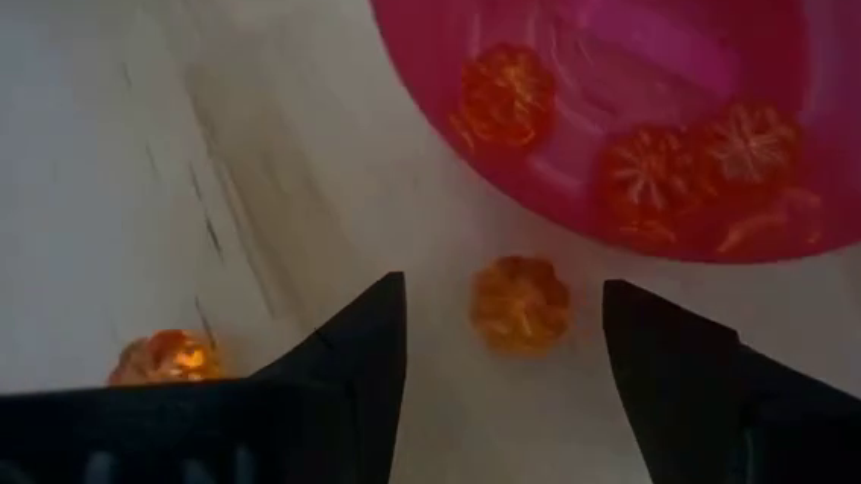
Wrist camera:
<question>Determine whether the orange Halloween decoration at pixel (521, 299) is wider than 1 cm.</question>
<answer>yes</answer>
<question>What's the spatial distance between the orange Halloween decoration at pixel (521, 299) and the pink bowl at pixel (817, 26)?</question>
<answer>Roughly 10.1 cm in a straight line.</answer>
